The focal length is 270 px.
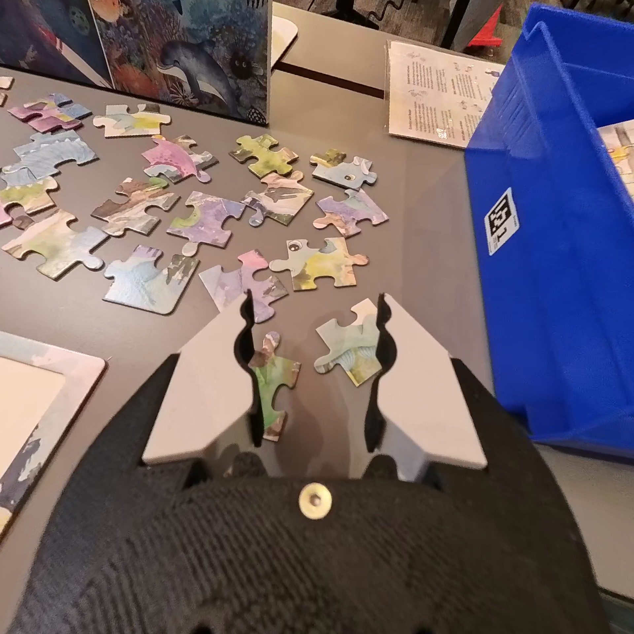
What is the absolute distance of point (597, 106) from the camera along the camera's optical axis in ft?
0.769

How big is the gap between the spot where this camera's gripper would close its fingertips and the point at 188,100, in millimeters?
254

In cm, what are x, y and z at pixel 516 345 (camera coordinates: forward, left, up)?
(15.8, -11.9, -1.7)

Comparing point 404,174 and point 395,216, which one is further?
point 404,174

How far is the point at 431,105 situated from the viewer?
312 millimetres

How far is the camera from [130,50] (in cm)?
23.7

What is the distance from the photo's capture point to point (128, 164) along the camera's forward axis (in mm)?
225

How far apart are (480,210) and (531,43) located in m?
0.110

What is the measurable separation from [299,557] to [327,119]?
1.131 feet

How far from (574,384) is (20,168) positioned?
387 millimetres

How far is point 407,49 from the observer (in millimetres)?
365

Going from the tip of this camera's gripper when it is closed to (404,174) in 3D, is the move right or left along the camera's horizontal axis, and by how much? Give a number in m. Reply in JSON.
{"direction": "right", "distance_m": 0.084}

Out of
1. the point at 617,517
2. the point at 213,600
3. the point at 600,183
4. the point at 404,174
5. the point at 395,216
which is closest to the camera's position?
the point at 213,600

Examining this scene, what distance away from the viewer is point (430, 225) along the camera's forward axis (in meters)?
0.232

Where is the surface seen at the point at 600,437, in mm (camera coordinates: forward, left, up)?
(115, -123, -52)

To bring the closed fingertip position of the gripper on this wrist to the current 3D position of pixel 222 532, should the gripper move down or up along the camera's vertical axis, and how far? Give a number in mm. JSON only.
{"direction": "down", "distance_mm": 51}

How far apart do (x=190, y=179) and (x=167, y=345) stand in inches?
5.87

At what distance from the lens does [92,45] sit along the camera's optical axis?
239 mm

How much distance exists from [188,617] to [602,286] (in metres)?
0.165

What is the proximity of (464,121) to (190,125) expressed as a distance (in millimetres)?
297

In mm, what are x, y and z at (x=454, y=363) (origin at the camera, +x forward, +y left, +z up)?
(87, -45, -15)

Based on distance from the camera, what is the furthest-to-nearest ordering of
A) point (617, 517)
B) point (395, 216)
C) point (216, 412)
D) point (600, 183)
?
point (395, 216) > point (617, 517) > point (600, 183) > point (216, 412)

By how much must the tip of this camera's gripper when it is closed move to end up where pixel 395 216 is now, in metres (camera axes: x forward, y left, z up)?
(0.080, -0.069, 0.073)

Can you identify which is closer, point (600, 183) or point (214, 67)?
point (600, 183)

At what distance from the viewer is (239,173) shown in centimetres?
23.5

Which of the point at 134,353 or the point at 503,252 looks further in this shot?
the point at 503,252

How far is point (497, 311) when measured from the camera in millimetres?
182
